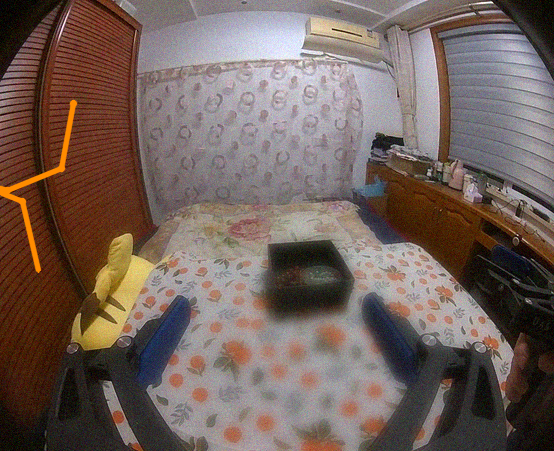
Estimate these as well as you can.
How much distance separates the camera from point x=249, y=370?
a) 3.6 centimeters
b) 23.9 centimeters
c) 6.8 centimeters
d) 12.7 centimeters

b

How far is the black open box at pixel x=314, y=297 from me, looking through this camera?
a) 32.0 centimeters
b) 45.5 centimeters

a

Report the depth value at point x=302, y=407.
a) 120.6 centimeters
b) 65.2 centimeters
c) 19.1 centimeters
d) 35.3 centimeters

c

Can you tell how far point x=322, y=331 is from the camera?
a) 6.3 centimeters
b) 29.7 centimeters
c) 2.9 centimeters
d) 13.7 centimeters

b

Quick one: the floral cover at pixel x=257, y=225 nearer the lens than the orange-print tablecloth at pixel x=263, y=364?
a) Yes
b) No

b

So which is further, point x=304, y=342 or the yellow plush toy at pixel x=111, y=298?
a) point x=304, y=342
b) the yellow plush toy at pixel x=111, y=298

b

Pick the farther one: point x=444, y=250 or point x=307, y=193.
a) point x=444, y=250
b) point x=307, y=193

b

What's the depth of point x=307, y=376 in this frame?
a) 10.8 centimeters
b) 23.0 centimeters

b

